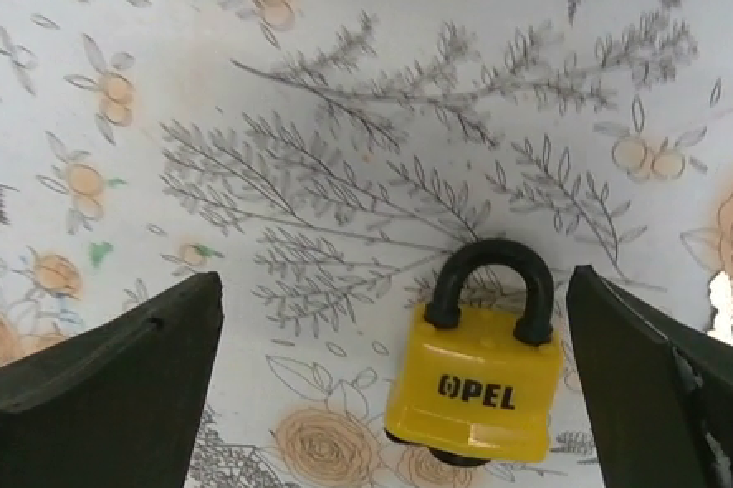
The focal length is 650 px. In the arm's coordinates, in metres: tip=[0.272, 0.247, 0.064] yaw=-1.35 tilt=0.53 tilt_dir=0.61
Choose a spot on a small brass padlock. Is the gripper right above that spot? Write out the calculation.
Small brass padlock: at (472, 396)
Going straight down, the gripper lands at: (431, 212)
Error right in the image ≈ 0.018 m
Error up in the image ≈ -0.044 m
Image right, in the arm's axes = (cos(yaw), sin(yaw)) = (cos(-1.35), sin(-1.35)) = (0.219, -0.976)
Image up, in the arm's axes = (-sin(yaw), cos(yaw)) = (0.976, 0.219)
Move = error right * image right + error up * image up = 0.018 * (0.219, -0.976) + (-0.044) * (0.976, 0.219) = (-0.039, -0.027) m
Target = tip + move = (0.272, 0.247) + (-0.039, -0.027) = (0.233, 0.220) m
Distance to move = sqrt((-0.039)^2 + (-0.027)^2) = 0.047 m
Lined up (within 0.02 m)? 0.047 >= 0.02, so no
